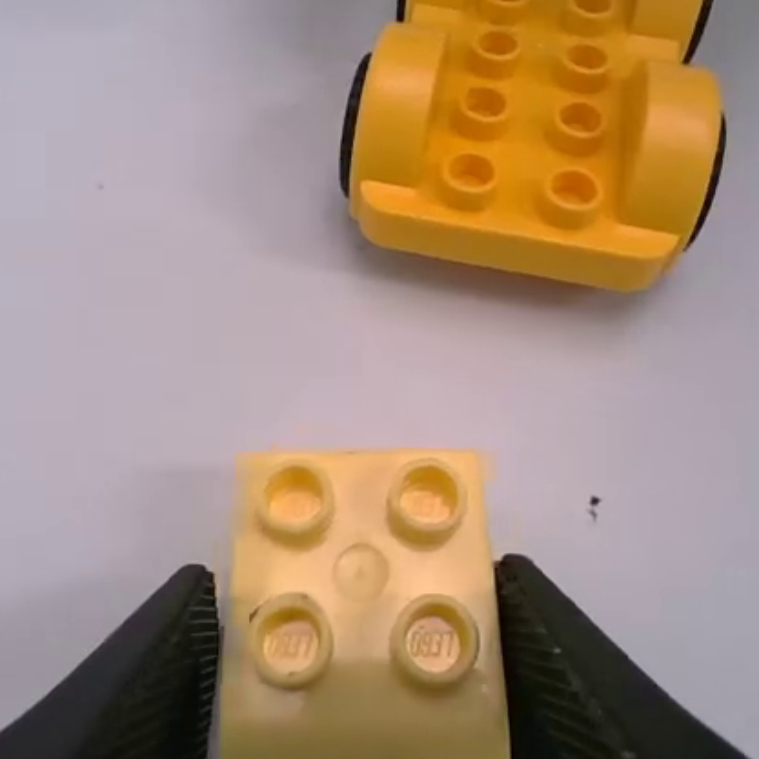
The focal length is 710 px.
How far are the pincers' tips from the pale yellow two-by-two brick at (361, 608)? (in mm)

12mm

